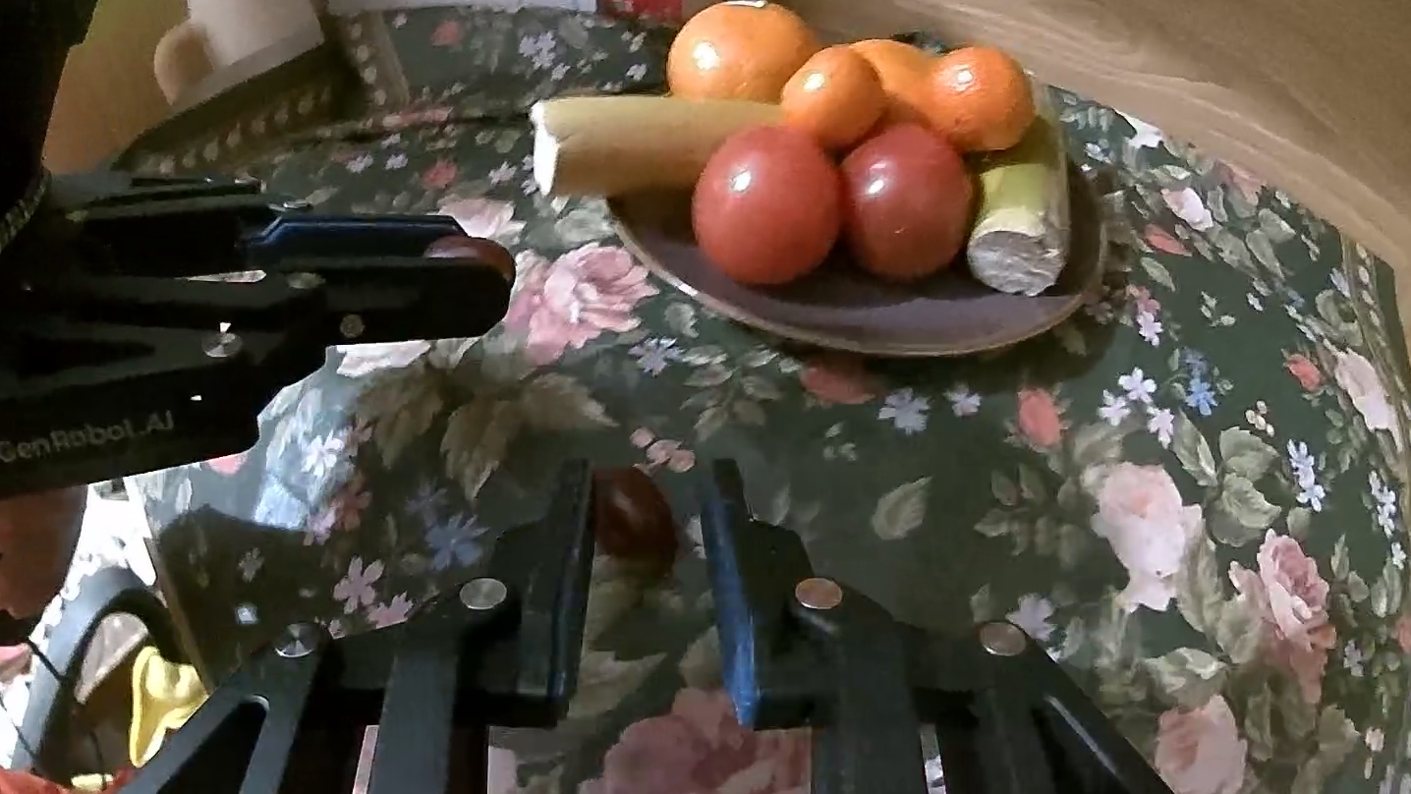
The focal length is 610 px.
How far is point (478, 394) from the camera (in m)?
0.174
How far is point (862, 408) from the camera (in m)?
0.157
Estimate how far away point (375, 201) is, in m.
0.251
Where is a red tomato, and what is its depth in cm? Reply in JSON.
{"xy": [765, 197], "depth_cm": 16.2}
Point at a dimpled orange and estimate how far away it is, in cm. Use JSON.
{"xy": [738, 46], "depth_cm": 21.3}
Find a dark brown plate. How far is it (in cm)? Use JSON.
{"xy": [836, 308], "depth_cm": 17.7}
